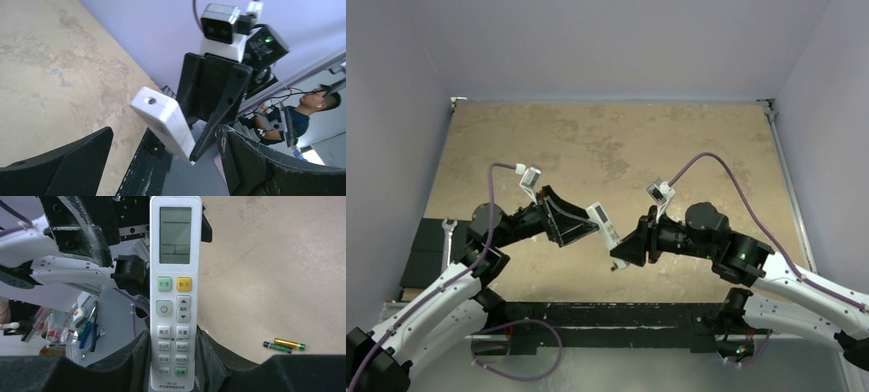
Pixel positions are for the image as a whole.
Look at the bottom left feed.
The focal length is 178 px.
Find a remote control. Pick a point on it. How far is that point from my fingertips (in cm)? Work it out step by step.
Where the fingertips would meet: at (174, 327), depth ≈ 14.8 cm
Remote control: at (175, 277), depth ≈ 12.5 cm
Ahead = object depth - fingertip depth = 12.5 - 14.8 = -2.3 cm
Right of the fingertips ≈ 0.1 cm
Down from the fingertips ≈ -3.9 cm
Total distance = √(ahead² + right² + down²) = √((-2.3)² + 0.1² + (-3.9)²) = 4.5 cm
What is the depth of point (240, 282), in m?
0.39
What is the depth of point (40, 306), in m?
1.36
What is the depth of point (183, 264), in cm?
12.4
